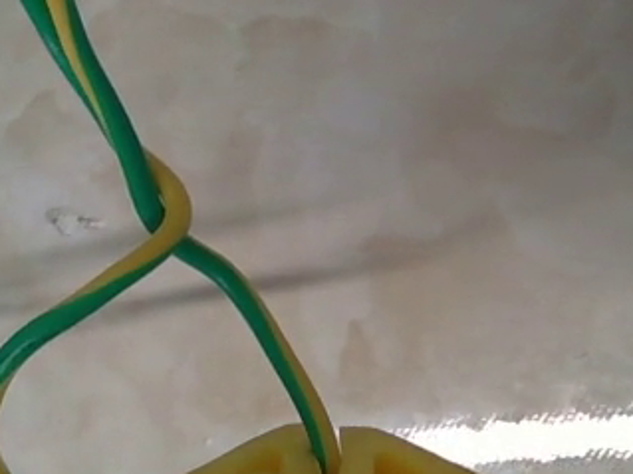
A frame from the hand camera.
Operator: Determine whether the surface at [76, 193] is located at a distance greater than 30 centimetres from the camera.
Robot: nope
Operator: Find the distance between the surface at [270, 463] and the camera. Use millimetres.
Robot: about 83 millimetres
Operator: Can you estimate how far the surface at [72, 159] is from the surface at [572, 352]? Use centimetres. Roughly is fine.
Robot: about 12 centimetres
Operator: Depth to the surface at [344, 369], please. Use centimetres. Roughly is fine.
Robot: about 16 centimetres
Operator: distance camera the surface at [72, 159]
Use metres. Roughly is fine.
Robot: about 0.18 metres
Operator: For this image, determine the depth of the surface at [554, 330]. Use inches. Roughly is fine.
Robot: about 6 inches
